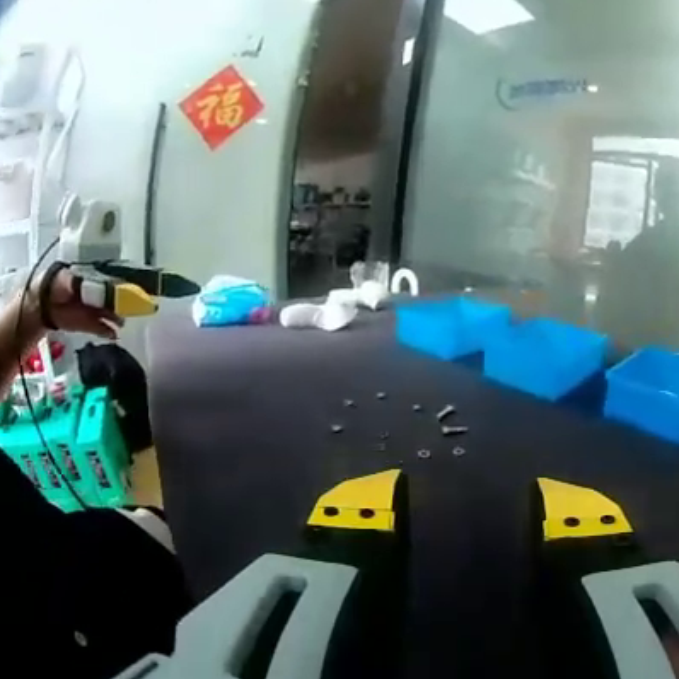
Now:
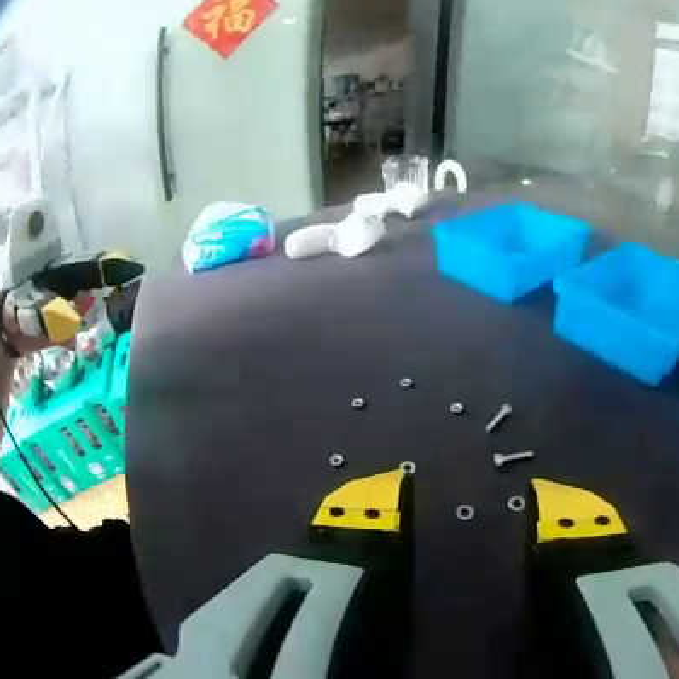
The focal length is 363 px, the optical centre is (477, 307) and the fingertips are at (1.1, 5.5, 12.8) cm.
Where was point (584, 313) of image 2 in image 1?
[503, 356]
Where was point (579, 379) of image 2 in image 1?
[505, 403]
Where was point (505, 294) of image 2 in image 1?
[446, 354]
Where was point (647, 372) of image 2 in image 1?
[551, 392]
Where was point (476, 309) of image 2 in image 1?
[425, 365]
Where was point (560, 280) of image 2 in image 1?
[487, 339]
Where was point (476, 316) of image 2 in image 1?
[425, 369]
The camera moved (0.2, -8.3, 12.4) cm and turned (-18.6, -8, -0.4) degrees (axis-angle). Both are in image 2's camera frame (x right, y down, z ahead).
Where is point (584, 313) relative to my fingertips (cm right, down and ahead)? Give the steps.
Match in image 1: (503, 356)
Lens distortion: small
Corrected for the turn = (503, 356) rotated by (18.6, 8, 0.4) degrees = (556, 237)
Parallax in y = 237 - 313 = -76 px
Pixels from centre = 237 - 307 = -70 px
Depth = (focal length * move down - pixels from centre * move ahead) / parallax = (363 * (-8.3) - (-70) * 12.4) / (-76) = (-3012.9 - (-868)) / (-76) = -2144.9 / (-76) = 28.2 cm
Right of the camera ≈ 8.6 cm
Down from the camera ≈ 0.4 cm
Offset = (right, down, depth) - fingertips = (8.6, 0.4, 28.2) - (1.1, 5.5, 12.8) = (7.5, -5.1, 15.4) cm
Between the fingers? no
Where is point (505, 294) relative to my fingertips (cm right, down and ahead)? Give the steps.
Match in image 1: (446, 354)
Lens distortion: small
Corrected for the turn = (446, 354) rotated by (18.6, 8, 0.4) degrees = (497, 235)
Parallax in y = 235 - 294 = -59 px
Pixels from centre = 235 - 307 = -72 px
Depth = (focal length * move down - pixels from centre * move ahead) / parallax = (363 * (-8.3) - (-72) * 12.4) / (-59) = (-3012.9 - (-892.8)) / (-59) = -2120.1 / (-59) = 35.9 cm
Right of the camera = (x - centre x) * depth / focal length = (505 - 477) * 35.9 / 363 = 2.8 cm
Down from the camera = (y - centre y) * depth / focal length = (294 - 307) * 35.9 / 363 = -1.3 cm
Offset = (right, down, depth) - fingertips = (2.8, -1.3, 35.9) - (1.1, 5.5, 12.8) = (1.7, -6.8, 23.1) cm
Between the fingers? no
